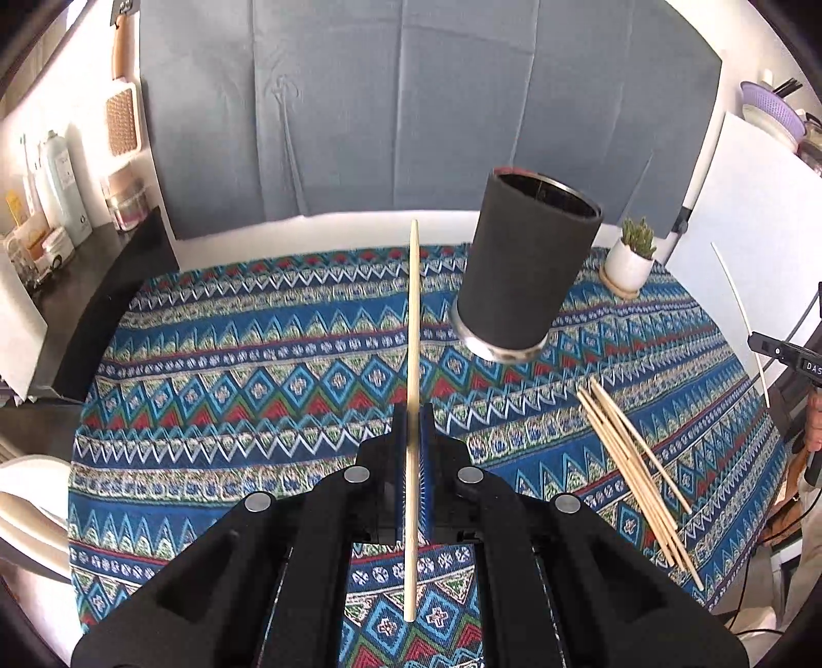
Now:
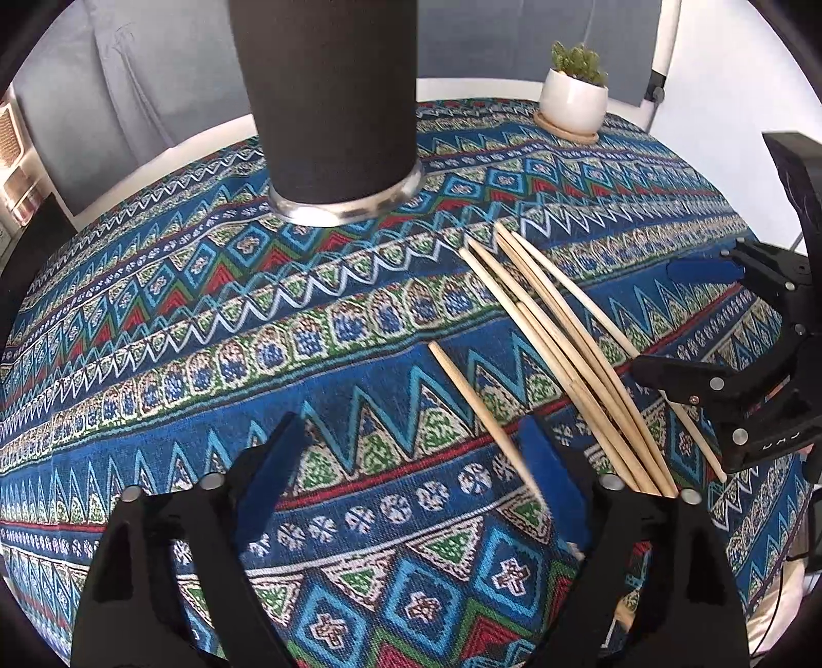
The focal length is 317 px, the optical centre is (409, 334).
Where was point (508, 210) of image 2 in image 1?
[595, 368]
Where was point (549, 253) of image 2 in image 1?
[613, 394]
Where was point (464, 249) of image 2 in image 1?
[578, 393]
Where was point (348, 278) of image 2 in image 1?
[525, 404]
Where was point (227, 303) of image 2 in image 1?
[456, 407]
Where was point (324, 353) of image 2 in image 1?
[524, 446]
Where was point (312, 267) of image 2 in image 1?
[507, 394]
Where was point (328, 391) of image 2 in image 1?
[529, 465]
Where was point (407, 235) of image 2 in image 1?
[551, 382]
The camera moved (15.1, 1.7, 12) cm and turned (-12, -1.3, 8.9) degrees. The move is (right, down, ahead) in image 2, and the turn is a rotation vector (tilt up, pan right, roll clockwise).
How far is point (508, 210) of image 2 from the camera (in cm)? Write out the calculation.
In image 1: (595, 368)
Lens distortion: too large to triangulate
Depth by eye ≈ 18.8 cm
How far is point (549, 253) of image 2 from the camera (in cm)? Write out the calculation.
In image 1: (613, 394)
Lens distortion: too large to triangulate
Depth by eye ≈ 17.0 cm
